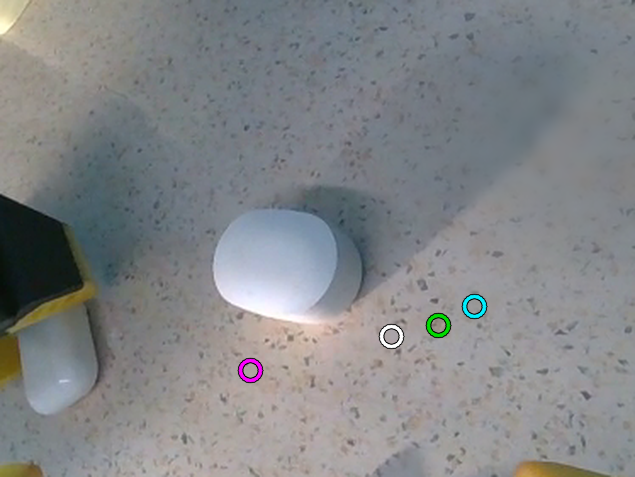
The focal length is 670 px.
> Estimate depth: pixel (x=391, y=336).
24.2 cm
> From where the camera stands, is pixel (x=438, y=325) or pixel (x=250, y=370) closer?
pixel (x=438, y=325)
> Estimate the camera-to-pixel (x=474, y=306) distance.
22.8 cm
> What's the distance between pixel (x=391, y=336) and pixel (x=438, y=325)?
1.9 cm
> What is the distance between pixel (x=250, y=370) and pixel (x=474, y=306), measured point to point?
9.7 cm
